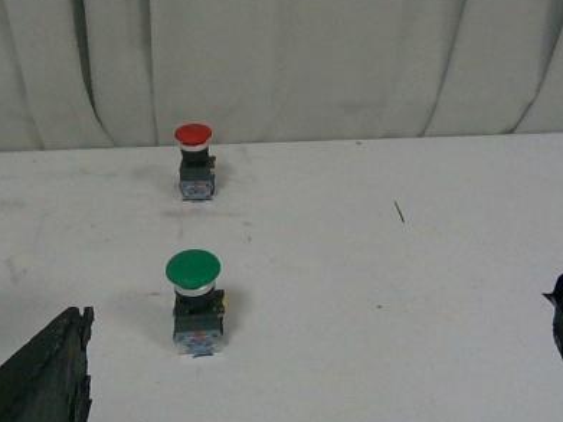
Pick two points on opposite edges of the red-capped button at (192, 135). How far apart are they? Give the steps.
Real span ≈ 3.6 cm
Edges: (174, 135), (210, 135)
Span in pixels = 210 - 174 = 36 px
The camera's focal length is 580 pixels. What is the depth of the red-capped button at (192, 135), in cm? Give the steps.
Depth = focal length × real span / span in pixels = 580 × 3.6 / 36 = 58.0 cm
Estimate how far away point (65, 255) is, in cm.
53.9
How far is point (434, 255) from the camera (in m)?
0.529
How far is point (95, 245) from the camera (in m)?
0.550
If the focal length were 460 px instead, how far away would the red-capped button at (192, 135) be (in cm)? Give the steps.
Depth = focal length × real span / span in pixels = 460 × 3.6 / 36 = 46.0 cm
